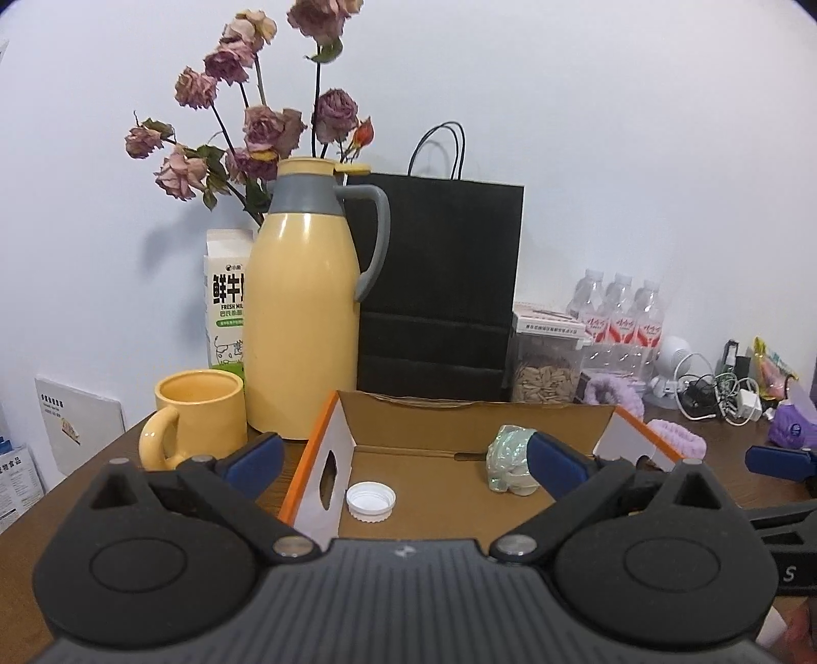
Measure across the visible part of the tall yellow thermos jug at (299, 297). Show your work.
Real size ≈ 13.1 cm
Edges: (244, 284), (359, 311)
Apparent size = √((359 − 244)² + (311 − 284)²) = 118 px
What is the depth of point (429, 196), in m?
0.51
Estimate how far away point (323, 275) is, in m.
0.38
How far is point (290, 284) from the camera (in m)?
0.38
